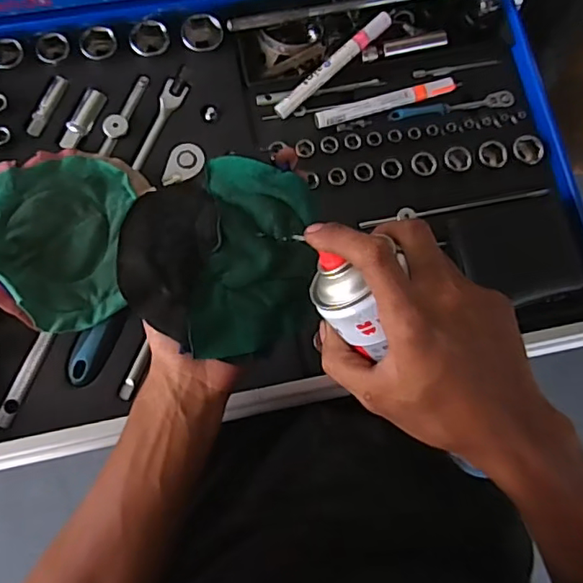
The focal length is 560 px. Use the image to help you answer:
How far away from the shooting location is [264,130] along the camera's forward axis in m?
0.54

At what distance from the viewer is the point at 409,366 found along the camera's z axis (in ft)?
1.08

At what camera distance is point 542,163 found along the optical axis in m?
0.57

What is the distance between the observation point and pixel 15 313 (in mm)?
458

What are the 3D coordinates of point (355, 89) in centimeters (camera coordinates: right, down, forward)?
(6.5, -20.8, 56.7)

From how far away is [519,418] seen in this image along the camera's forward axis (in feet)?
1.09

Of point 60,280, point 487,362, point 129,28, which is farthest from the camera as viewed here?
point 129,28

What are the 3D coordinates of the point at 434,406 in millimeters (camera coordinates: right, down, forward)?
(80, 64, 329)

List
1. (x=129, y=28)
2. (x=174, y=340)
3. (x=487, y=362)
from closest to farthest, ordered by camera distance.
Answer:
(x=487, y=362) → (x=174, y=340) → (x=129, y=28)

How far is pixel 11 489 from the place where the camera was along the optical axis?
4.079ft

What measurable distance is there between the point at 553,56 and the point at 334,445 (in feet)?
3.55

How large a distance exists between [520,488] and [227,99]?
1.365ft

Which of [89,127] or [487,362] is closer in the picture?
[487,362]

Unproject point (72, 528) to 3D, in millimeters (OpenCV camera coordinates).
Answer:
(-145, 155, 370)

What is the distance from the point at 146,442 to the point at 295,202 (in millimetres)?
201

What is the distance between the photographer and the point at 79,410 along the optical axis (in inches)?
19.20

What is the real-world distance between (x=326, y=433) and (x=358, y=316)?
0.17 metres

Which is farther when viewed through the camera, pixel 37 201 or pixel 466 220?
pixel 466 220

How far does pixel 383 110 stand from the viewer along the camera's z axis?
553 millimetres

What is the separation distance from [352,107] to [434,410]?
0.33 m

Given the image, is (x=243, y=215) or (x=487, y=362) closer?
(x=487, y=362)

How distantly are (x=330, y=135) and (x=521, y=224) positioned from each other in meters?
0.20

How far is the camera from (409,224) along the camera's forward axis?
349 millimetres
